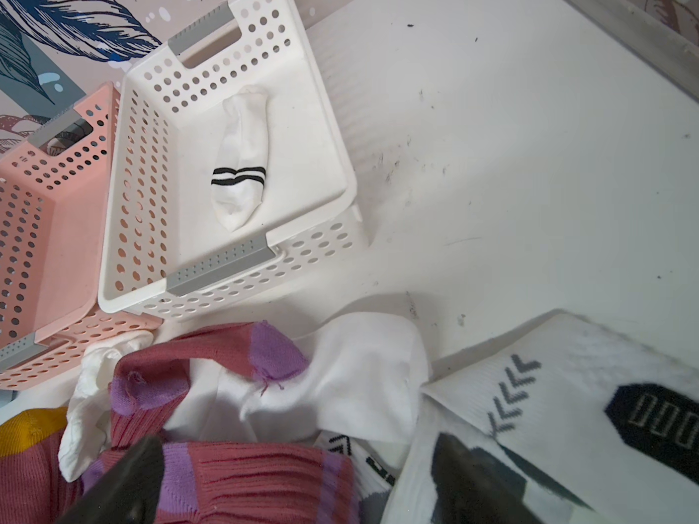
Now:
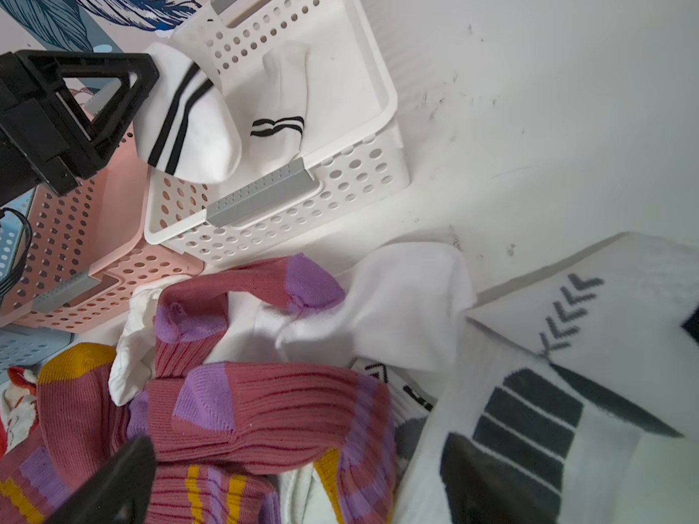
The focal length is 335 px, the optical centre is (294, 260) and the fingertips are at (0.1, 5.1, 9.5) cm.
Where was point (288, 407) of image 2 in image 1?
[254, 493]
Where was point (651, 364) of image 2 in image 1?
[580, 450]
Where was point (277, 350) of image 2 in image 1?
[242, 421]
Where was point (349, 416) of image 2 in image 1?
[315, 504]
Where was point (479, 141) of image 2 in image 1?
[431, 208]
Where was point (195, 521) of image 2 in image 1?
out of view
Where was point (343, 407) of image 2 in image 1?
[309, 494]
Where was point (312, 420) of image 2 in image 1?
[278, 512]
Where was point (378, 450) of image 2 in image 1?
out of view
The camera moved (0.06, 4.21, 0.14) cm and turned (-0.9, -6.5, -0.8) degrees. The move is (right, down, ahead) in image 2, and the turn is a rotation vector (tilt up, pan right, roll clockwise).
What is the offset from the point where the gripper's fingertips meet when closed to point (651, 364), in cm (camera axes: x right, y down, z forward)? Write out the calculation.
Same point in image 1: (580, 450)
Lens distortion: small
Without the rotation = (580, 450) rotated by (0.9, 6.5, 0.8) degrees = (647, 469)
Parallax in y = 469 − 364 = 105 px
Pixels from centre = 469 − 260 = 209 px
Depth = (focal length × move down − pixels from centre × move ahead) / parallax = (335 × 4.21 − 209 × 0.14) / 105 = (1410.35 − 29.26) / 105 = 1381.09 / 105 = 13.2 cm
Right of the camera ≈ 14.1 cm
Down from the camera ≈ 3.8 cm
From the fingertips = (right, down, depth) − fingertips = (14.1, 3.8, 13.2) − (0.1, 5.1, 9.5) = (14.0, -1.3, 3.7) cm
Between the fingers? no
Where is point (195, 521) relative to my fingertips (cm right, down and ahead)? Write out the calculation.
Same point in image 1: out of view, so can't triangulate
Depth by eye ≈ 23.2 cm
Right of the camera ≈ -6.9 cm
Down from the camera ≈ 16.9 cm
From the fingertips = (right, down, depth) − fingertips = (-6.9, 16.9, 23.2) − (0.1, 5.1, 9.5) = (-7.0, 11.8, 13.7) cm
Between the fingers? no
